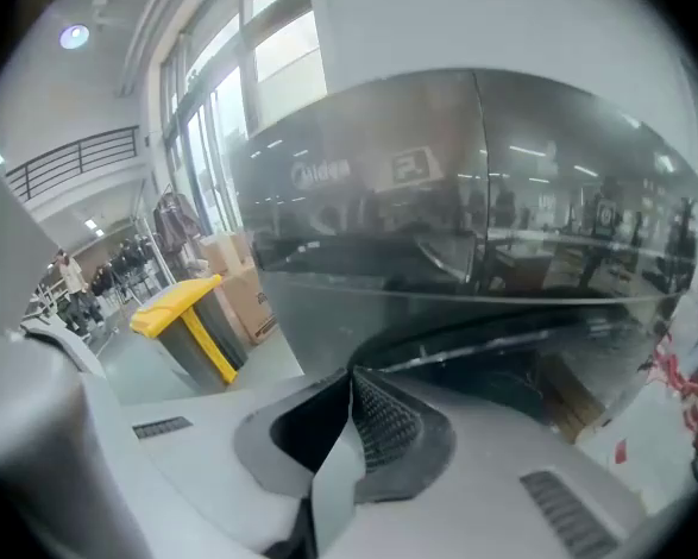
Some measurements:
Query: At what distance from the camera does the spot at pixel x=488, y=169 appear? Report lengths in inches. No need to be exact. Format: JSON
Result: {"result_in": 3}
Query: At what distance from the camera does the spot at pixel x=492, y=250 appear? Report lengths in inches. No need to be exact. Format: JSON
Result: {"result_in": 3}
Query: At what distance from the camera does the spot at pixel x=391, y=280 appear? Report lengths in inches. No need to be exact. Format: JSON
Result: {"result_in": 5}
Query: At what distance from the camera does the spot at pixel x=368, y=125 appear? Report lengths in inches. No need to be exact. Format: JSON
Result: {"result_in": 3}
